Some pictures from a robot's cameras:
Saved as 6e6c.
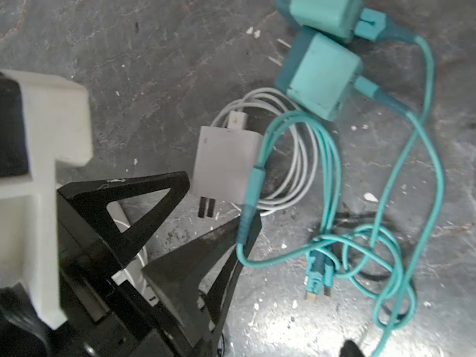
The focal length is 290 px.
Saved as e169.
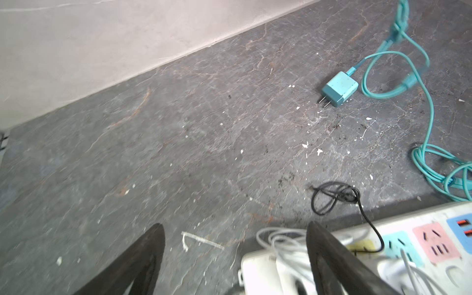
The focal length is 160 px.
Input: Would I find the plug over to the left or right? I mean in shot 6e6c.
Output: right
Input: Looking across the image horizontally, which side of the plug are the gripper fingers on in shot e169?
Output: left
